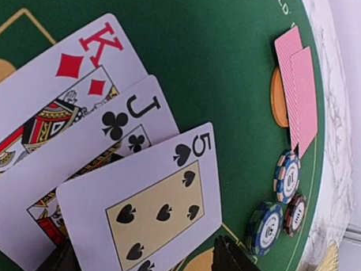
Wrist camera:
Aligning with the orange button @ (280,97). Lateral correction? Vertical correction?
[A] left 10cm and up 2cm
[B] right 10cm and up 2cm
[B]

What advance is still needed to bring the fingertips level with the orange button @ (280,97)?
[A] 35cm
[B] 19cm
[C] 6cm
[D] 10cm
[D]

